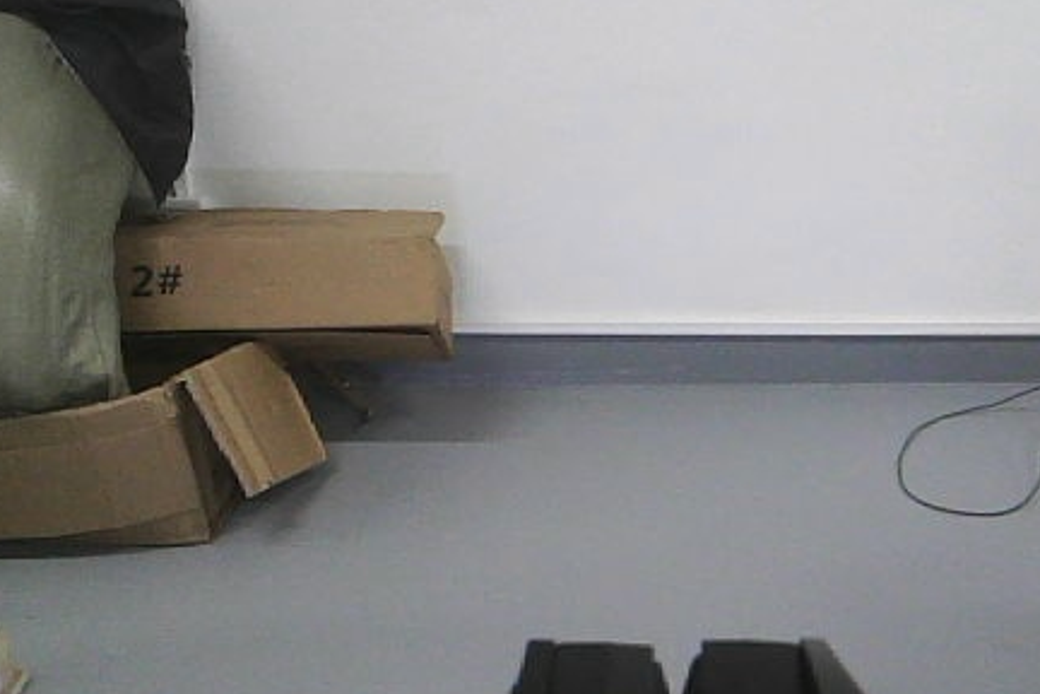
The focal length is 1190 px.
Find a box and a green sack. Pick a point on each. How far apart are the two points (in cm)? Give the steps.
Box: at (321, 283), depth ≈ 187.6 cm
Green sack: at (20, 172), depth ≈ 161.3 cm
Difference across the image ≈ 34.5 cm
Depth difference = 187.6 - 161.3 = 26.3 cm
Straight-line distance = √(difference across the image² + depth difference²) = √(34.5² + 26.3²) = 43.4 cm
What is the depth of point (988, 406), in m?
2.231
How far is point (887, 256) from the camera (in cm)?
218.6
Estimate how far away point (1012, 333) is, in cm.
226.5
